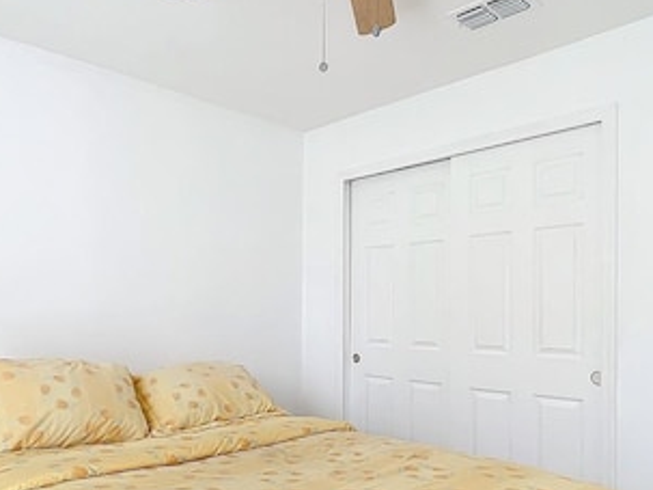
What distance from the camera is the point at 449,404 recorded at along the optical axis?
3.22m

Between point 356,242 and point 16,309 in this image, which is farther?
point 356,242

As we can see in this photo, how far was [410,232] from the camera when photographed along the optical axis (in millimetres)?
3553

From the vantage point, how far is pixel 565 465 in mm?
2786

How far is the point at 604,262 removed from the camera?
9.10 ft

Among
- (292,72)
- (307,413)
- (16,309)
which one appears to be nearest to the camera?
(16,309)

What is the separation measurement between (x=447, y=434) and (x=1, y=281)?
2412 millimetres

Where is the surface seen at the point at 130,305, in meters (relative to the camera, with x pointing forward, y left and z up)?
(2.95, 1.04, -0.32)

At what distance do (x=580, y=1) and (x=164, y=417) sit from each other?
2.40m

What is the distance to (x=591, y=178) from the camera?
290 cm

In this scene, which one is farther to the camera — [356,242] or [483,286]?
[356,242]

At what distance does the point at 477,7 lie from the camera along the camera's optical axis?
258cm

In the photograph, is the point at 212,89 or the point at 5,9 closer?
the point at 5,9

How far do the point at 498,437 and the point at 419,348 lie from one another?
25.7 inches

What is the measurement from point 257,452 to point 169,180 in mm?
1682

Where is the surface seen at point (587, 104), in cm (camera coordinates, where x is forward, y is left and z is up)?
(290, -115, 60)

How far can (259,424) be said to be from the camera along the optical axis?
247 centimetres

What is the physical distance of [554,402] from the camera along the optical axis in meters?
2.87

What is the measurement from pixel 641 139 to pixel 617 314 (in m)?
0.75

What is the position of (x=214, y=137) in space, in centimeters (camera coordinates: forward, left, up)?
(349, 68, 61)

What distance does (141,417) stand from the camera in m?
2.29

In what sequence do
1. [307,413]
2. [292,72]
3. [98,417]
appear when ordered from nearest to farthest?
[98,417]
[292,72]
[307,413]

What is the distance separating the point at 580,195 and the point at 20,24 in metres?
2.62
